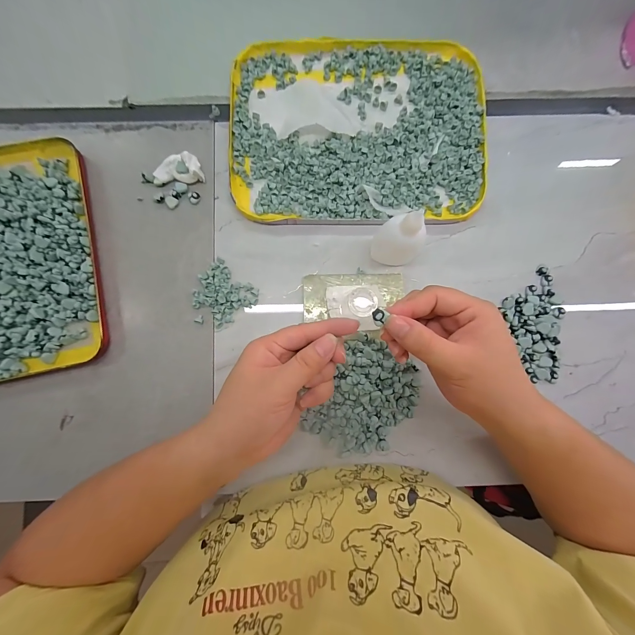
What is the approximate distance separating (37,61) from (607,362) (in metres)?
1.01

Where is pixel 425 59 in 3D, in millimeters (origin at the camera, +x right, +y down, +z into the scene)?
(120, -286, 306)

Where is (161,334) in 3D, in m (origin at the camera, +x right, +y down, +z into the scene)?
(-0.162, 0.018, 0.286)

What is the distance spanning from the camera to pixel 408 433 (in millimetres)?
282

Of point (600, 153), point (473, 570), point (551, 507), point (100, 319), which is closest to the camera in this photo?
point (473, 570)

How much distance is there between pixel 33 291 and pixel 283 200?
26.8 centimetres

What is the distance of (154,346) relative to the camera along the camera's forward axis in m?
0.28

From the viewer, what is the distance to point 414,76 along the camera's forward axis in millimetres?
307

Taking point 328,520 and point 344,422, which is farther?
point 344,422

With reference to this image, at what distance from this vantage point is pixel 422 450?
0.28m

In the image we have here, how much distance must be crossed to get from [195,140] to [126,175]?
85 millimetres

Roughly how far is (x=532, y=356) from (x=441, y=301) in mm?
174

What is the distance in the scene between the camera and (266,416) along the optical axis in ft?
0.61

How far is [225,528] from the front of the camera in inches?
8.71

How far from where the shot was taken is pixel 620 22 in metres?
0.32

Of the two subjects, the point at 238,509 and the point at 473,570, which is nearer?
the point at 473,570

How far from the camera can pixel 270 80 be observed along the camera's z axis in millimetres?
310

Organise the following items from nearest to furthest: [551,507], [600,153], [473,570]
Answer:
1. [473,570]
2. [551,507]
3. [600,153]

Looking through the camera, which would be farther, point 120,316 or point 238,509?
point 120,316

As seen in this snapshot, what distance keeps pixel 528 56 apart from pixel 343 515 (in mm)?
535

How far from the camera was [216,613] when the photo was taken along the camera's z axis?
169 millimetres

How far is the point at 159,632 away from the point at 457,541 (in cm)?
20.6

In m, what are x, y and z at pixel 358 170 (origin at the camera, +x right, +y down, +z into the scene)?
(0.043, -0.156, 0.292)
